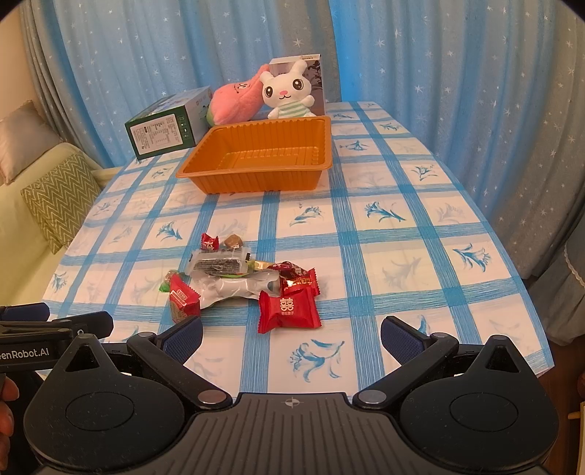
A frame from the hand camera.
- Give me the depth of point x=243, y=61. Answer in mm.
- I'd say 815 mm.
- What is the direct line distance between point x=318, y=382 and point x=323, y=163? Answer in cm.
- That's roughly 34 cm.
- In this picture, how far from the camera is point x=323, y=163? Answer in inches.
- Depth: 17 in.
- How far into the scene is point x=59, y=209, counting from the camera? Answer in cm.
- Close to 94 cm.
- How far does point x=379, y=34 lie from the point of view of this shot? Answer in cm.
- Roughly 64 cm.
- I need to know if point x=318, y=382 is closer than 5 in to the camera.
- no
